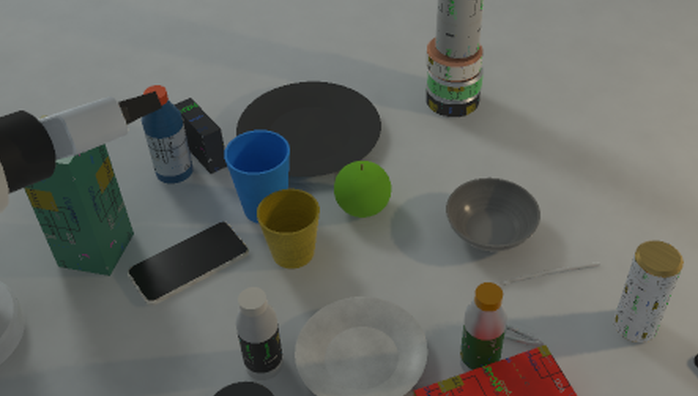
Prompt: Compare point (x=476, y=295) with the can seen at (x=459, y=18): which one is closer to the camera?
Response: Point (x=476, y=295).

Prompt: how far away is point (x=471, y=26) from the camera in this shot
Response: 1186 mm.

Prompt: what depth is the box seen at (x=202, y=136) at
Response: 1174 mm.

